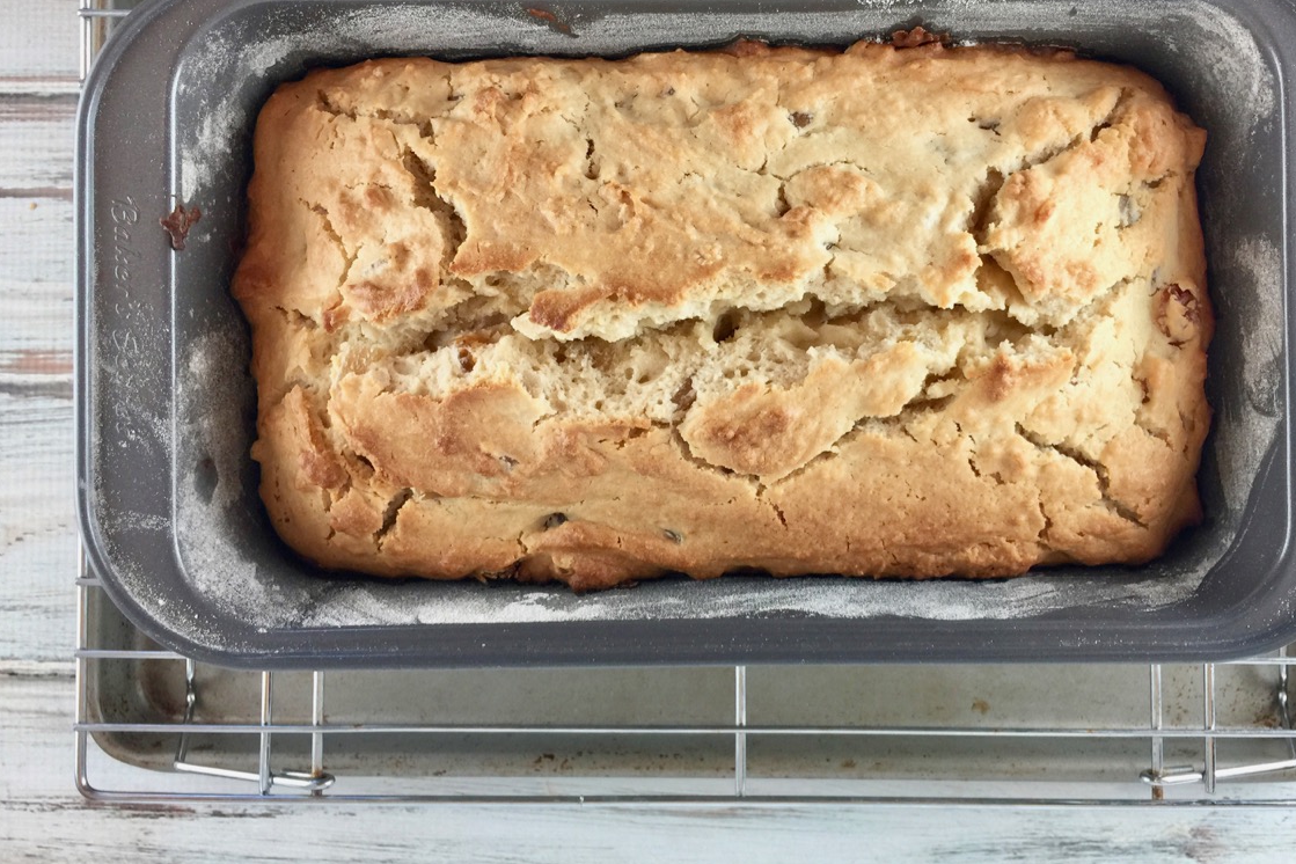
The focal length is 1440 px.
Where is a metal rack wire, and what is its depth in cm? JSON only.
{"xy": [734, 739], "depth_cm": 35.4}
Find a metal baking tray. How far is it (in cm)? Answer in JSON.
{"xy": [389, 8], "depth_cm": 31.7}
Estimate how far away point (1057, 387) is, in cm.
31.7
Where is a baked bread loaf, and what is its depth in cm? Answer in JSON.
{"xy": [730, 316], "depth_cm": 32.7}
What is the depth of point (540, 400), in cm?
31.7
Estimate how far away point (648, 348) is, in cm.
32.5
